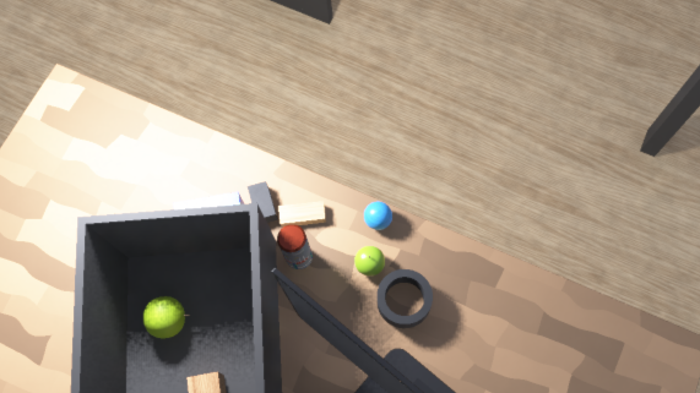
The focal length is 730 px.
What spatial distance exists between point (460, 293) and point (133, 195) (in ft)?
2.254

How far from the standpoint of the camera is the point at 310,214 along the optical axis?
1468 millimetres

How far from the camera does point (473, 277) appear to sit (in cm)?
143.4

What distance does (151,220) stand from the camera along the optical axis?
50.49 inches

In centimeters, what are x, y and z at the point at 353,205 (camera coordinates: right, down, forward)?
(0.8, 1.8, 149.7)

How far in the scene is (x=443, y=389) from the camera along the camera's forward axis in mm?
1352

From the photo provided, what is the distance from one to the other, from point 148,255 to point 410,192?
3.753ft

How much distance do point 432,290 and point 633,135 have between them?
142.8 cm

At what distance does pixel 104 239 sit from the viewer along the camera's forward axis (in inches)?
53.43

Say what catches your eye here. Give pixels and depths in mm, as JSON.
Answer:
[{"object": "can", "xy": [294, 246], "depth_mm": 1332}, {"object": "ball", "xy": [378, 216], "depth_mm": 1428}]

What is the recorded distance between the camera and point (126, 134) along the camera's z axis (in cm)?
157.2

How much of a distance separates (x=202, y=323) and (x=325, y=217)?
31.5cm

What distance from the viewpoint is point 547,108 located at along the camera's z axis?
2526 millimetres

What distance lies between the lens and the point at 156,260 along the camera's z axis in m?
1.472

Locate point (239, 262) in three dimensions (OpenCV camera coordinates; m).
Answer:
(-0.216, 0.131, 1.463)
